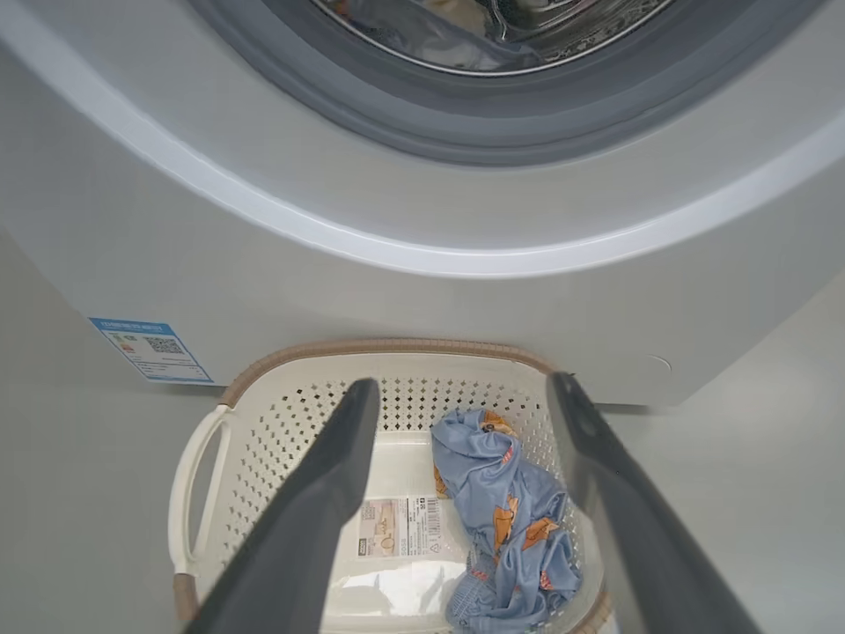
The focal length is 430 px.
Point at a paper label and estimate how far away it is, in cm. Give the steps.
Pixel: (401, 527)
Edges: (359, 529), (440, 525)
Size in the image = sqrt((440 - 359)**2 + (529 - 525)**2) = 81 px
Real size ~ 7.5 cm
Distance from the camera = focal length * real size / size in the image = 430 * 7.5 / 81 = 39.8 cm
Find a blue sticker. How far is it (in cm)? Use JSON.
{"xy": [147, 342], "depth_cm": 37.0}
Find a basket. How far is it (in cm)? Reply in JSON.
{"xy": [437, 375], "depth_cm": 38.7}
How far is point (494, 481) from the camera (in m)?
0.350
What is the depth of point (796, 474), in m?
0.499
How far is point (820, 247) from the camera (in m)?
0.289
